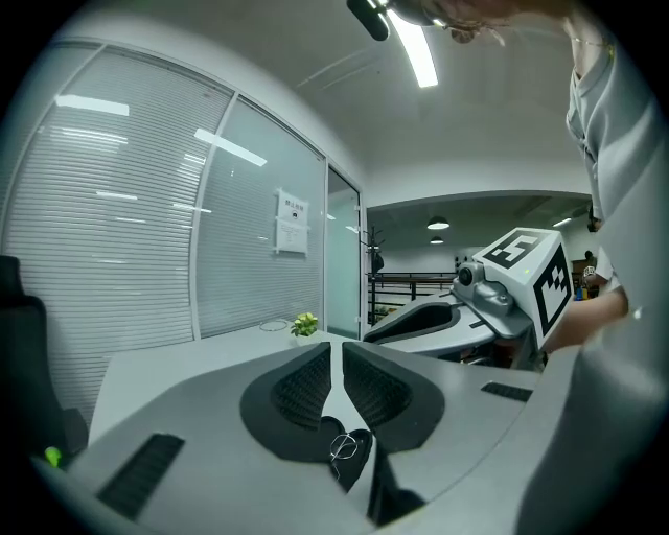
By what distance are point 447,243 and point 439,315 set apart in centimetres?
401.7

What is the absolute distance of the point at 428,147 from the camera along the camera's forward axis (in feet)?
6.20

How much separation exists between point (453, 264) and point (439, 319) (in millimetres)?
3987

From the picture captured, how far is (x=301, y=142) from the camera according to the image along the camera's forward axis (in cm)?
123.8

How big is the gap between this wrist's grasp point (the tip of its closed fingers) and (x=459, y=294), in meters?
0.13

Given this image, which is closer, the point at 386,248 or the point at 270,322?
the point at 270,322

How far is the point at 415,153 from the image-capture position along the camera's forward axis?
6.584 ft

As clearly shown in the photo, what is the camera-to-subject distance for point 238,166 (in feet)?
2.62

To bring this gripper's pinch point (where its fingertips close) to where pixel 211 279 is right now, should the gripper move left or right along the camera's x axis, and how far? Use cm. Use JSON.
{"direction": "left", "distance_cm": 66.2}

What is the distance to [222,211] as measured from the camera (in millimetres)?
748

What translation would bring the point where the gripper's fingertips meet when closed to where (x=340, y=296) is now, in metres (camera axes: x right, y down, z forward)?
(0.051, 0.295, 1.747)

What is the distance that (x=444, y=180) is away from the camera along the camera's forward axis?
70.77 inches

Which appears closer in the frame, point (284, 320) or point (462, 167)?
point (284, 320)

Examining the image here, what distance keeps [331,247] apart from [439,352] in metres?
1.63

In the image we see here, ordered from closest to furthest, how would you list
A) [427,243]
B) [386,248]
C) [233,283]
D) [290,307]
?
1. [233,283]
2. [290,307]
3. [427,243]
4. [386,248]

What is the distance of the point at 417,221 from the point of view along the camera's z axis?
10.985 feet

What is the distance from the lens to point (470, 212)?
106.13 inches

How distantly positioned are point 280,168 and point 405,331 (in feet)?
4.38

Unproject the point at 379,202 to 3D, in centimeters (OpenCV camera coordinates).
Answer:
(70.2, -102.4, 233.0)

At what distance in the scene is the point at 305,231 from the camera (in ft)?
4.28

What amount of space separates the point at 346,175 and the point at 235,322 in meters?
2.02

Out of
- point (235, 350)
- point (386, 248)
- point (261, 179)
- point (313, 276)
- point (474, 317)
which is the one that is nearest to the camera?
point (474, 317)

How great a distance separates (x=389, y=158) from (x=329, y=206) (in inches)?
62.78

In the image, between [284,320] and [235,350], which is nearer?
[235,350]

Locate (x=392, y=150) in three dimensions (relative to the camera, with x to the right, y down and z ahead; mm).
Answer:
(959, -1953, 2212)

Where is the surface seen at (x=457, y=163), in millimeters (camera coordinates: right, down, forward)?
(1741, -1483, 1676)

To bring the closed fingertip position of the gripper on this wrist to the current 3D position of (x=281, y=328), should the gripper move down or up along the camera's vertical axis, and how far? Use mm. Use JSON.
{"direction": "down", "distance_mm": 315}
